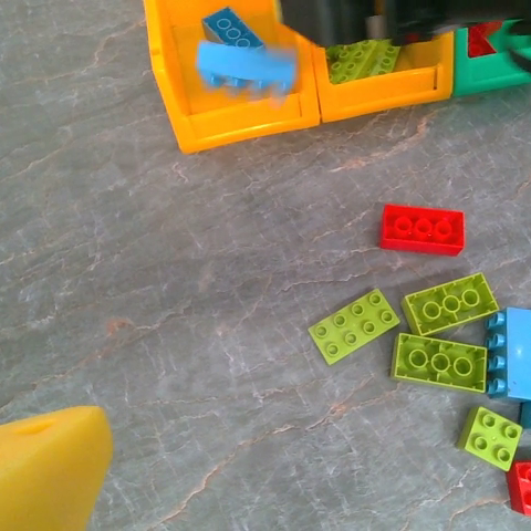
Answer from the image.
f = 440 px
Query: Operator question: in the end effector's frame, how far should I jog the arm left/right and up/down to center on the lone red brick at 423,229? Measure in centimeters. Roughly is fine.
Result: It's 8 cm to the right and 5 cm down.
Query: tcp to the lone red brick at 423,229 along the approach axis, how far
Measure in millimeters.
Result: 262 mm or so.
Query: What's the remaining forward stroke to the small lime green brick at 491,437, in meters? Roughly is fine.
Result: Roughly 0.15 m ahead of the tips.
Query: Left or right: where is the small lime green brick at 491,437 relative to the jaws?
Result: Should be right.
